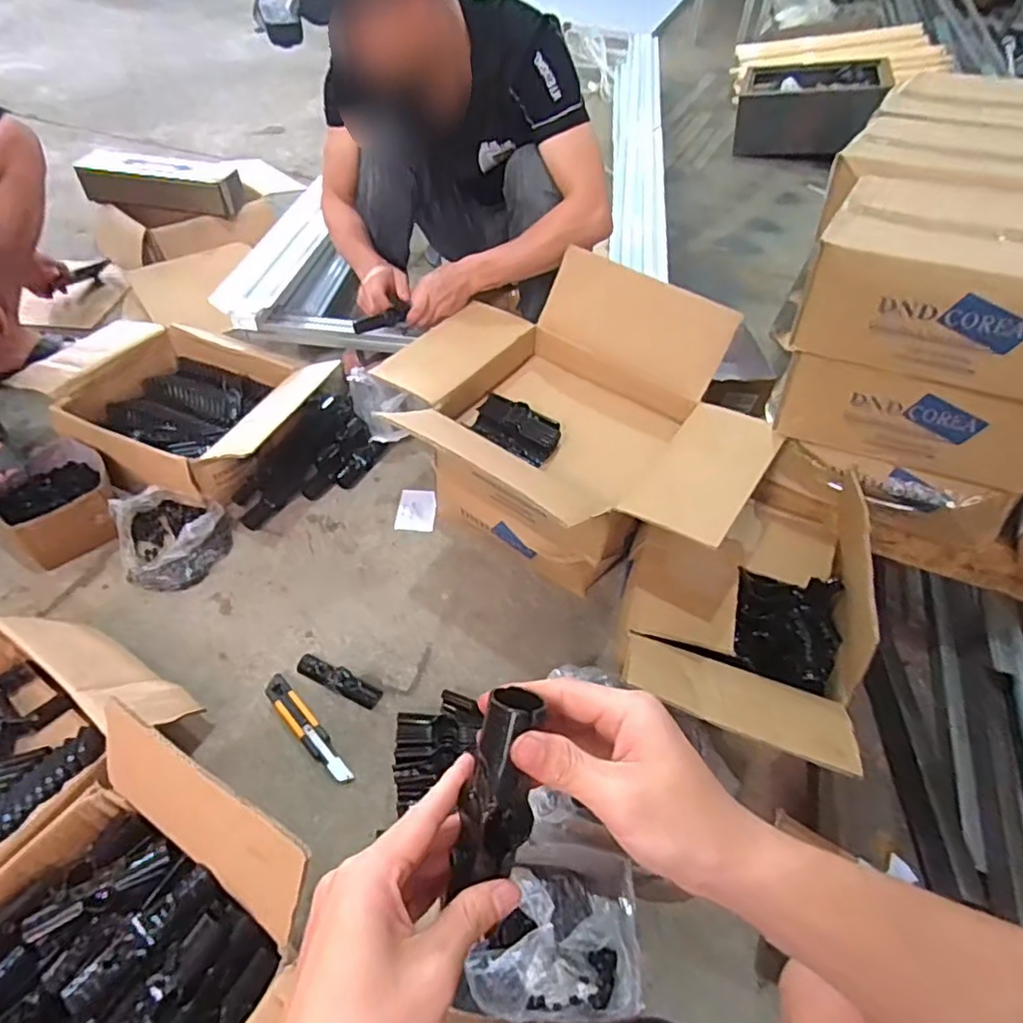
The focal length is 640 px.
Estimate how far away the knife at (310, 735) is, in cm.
86.5
